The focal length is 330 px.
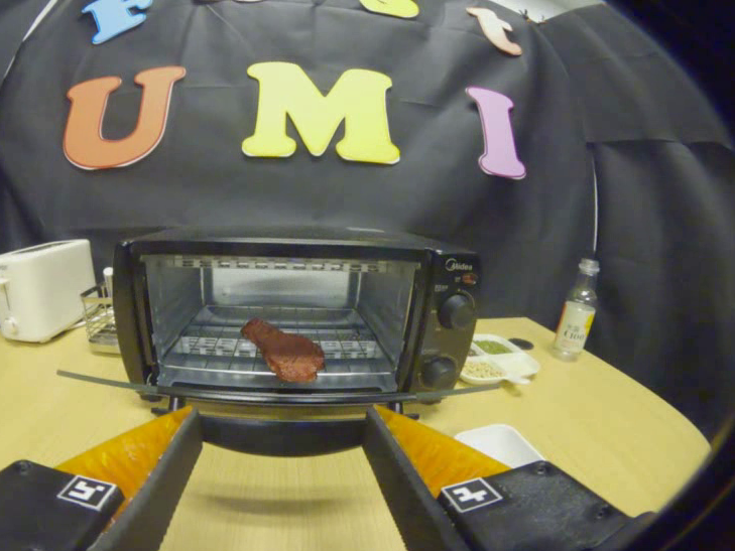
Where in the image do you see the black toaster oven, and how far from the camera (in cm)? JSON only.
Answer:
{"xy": [441, 267], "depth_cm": 28.9}

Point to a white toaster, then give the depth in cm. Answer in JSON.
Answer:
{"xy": [40, 290], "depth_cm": 31.5}

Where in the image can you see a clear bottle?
(576, 310)

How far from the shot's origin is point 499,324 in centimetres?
66.8

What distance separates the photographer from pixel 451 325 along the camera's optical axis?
0.968ft

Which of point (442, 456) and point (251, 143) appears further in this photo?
point (251, 143)

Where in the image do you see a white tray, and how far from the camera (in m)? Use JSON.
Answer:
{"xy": [499, 443], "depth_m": 0.246}

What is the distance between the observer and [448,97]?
0.722 meters

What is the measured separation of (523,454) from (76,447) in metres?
0.403

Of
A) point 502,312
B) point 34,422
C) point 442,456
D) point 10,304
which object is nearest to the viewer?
point 442,456

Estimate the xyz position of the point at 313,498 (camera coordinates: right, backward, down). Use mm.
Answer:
(-29, -194, 194)

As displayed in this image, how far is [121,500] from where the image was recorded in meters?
0.048

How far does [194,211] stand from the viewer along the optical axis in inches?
23.69

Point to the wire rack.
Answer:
(209, 350)

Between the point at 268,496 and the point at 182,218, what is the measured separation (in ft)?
2.012

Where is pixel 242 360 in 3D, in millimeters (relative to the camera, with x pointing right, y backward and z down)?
(-129, -318, 103)

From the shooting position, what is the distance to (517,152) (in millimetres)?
788

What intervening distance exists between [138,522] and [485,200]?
86.6 centimetres

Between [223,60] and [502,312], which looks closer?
[223,60]

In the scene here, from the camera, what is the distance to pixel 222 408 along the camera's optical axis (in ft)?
0.885

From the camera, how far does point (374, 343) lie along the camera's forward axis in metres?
0.385

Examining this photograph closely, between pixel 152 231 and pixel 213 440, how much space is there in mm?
627
